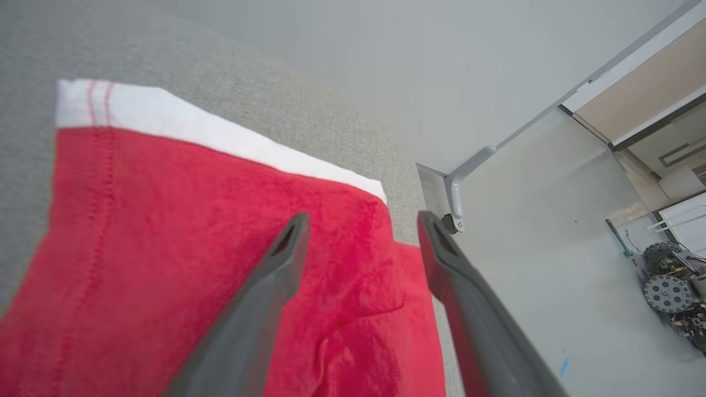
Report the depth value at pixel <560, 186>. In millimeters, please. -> 1700 millimeters.
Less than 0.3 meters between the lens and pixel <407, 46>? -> Nope.
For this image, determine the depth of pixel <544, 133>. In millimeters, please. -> 2037 millimeters.
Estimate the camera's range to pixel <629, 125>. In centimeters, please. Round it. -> 274 centimeters.
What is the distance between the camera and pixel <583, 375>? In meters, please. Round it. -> 0.97 meters.
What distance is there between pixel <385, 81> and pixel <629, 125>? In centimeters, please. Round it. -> 358 centimeters.
